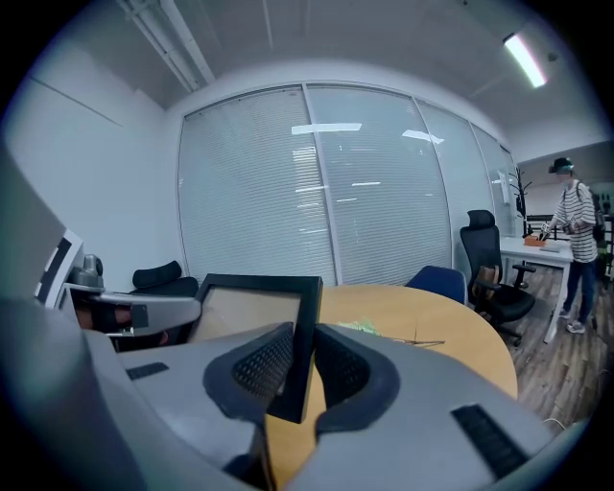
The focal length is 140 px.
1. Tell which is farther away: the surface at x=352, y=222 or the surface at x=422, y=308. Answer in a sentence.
The surface at x=352, y=222 is the farther one.
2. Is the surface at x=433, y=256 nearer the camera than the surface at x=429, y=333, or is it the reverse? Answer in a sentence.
The surface at x=429, y=333 is closest.
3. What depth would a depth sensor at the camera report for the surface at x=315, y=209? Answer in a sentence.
It's 86.9 centimetres away.
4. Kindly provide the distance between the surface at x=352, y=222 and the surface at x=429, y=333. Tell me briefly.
About 70.9 centimetres apart.
